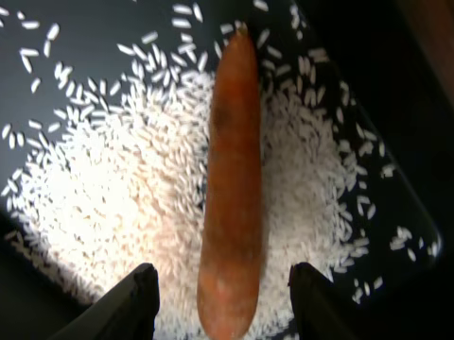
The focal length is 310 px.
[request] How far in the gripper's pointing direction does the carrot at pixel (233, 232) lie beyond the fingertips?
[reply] 0.024 meters.
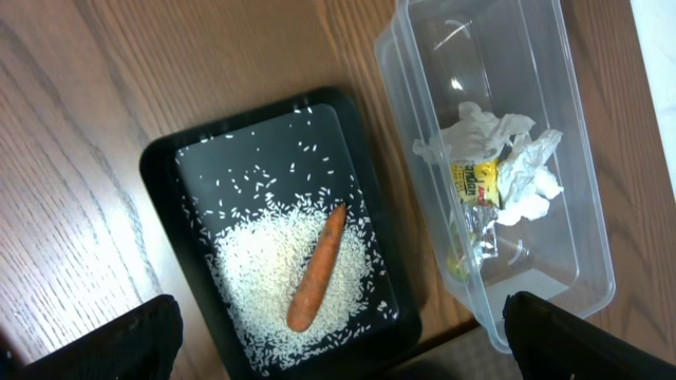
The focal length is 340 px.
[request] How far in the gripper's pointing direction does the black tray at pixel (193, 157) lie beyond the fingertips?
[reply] 0.227 meters.
